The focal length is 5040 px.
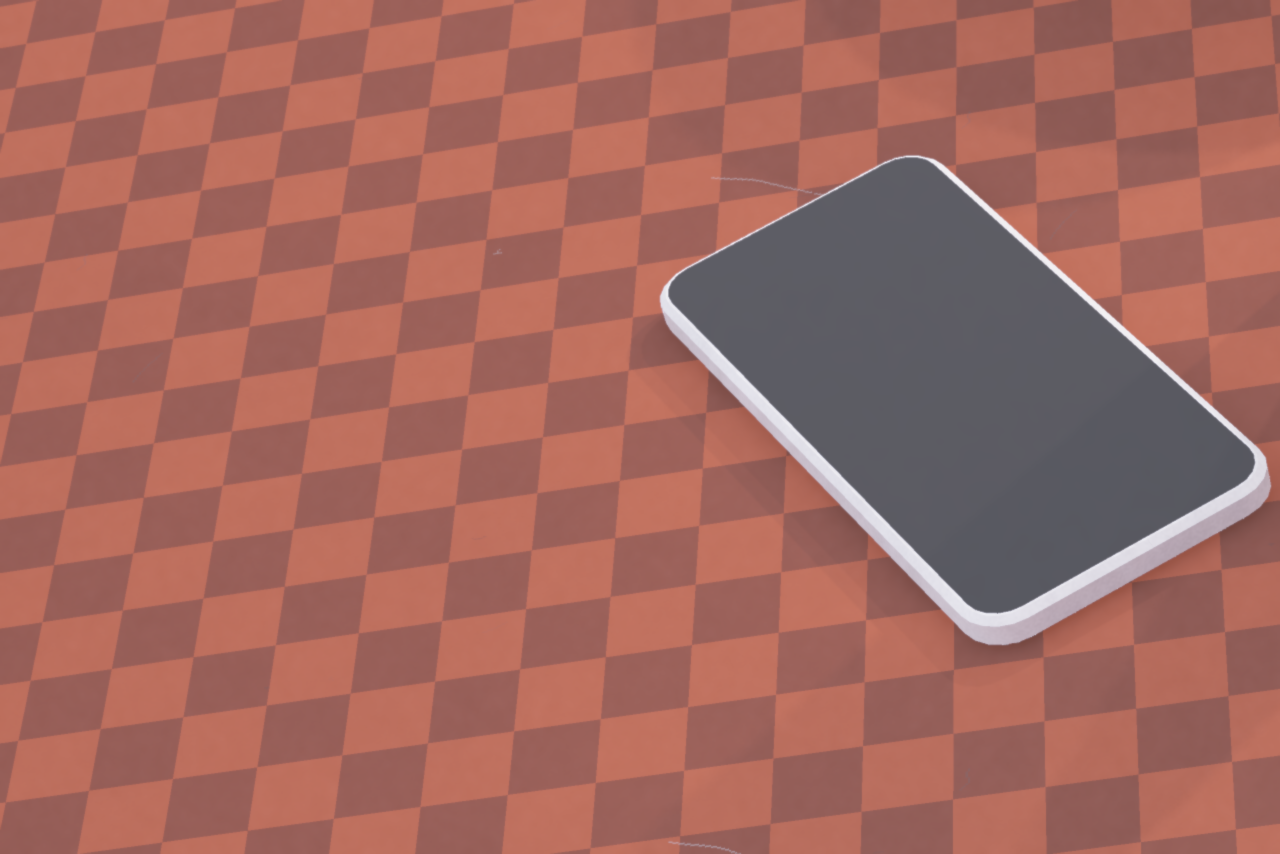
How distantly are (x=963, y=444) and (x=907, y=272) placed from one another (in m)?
0.060

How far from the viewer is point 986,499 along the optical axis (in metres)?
1.011

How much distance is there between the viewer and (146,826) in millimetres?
1010

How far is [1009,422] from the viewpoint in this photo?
102.7cm

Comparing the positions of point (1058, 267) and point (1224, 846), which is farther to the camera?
point (1058, 267)

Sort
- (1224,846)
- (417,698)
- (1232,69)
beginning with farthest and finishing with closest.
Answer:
1. (1232,69)
2. (417,698)
3. (1224,846)

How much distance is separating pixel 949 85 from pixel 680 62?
0.068m

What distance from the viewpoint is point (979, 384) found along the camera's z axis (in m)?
1.038

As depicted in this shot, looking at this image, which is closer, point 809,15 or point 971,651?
point 971,651

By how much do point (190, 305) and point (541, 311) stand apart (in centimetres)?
8.6

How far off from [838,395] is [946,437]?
2.9 centimetres

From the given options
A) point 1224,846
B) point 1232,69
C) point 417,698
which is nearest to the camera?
point 1224,846

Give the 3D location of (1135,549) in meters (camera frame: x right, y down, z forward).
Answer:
(0.097, 0.024, 0.990)

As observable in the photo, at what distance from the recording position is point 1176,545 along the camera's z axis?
0.994m

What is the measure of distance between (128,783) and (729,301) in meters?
0.168

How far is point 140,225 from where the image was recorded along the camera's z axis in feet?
3.824

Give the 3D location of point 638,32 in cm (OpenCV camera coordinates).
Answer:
(0.0, -9.2, 117.6)

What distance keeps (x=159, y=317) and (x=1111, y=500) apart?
247 mm

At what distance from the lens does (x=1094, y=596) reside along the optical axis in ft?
3.248

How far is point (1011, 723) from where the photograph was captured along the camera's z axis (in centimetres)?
97.3

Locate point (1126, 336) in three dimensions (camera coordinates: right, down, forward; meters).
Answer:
(0.100, -0.019, 1.039)

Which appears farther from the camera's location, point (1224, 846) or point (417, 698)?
point (417, 698)

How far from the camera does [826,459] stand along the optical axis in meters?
1.032
